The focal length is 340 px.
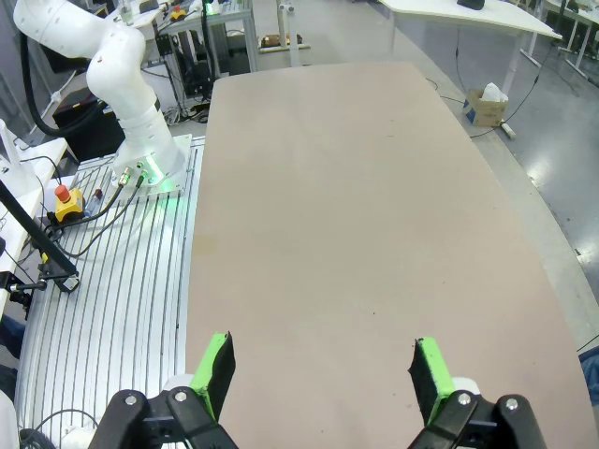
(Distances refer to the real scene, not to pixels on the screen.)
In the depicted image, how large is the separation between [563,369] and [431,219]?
1.125 feet

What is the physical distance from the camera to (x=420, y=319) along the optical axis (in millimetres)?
448

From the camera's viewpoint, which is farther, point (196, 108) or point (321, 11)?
point (321, 11)

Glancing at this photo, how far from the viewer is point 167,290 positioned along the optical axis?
665 mm

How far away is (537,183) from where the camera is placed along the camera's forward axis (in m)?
1.754

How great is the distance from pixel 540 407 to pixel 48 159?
1.297 metres

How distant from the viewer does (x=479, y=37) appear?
3142mm

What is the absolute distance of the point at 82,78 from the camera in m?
3.309

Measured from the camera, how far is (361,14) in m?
3.610

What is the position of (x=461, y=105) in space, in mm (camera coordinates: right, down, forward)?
(1239, -990, 2242)

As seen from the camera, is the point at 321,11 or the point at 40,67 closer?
the point at 40,67

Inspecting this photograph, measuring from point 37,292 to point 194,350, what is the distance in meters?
0.560

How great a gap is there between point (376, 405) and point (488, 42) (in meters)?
4.227

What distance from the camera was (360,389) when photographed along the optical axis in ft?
1.307

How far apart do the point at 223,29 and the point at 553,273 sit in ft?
8.693

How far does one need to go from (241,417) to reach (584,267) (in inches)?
76.12

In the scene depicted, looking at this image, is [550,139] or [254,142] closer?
[254,142]

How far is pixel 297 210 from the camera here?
1.907 feet

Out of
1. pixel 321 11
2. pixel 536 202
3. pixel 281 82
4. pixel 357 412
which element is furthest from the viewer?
pixel 321 11

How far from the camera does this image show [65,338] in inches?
23.59

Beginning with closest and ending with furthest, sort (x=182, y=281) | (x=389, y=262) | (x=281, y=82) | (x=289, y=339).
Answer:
(x=289, y=339) < (x=389, y=262) < (x=182, y=281) < (x=281, y=82)

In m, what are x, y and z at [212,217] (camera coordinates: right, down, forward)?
(-0.156, -0.030, 0.587)

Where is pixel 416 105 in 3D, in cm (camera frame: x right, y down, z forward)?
(29.1, -32.2, 76.2)
